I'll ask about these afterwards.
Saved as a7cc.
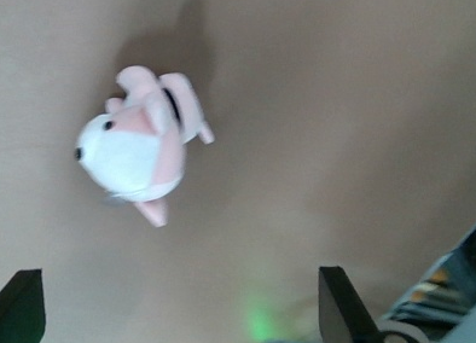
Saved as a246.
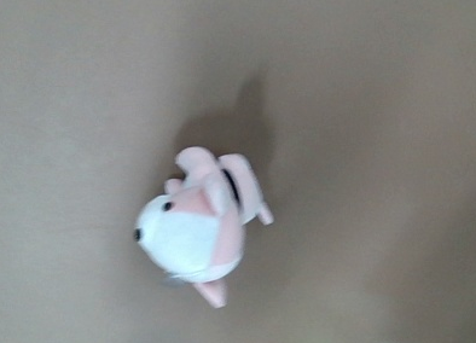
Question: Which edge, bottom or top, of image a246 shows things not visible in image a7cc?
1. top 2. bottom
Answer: 1

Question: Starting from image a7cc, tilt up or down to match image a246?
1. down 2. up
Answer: 2

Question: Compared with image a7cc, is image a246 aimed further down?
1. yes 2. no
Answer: 2

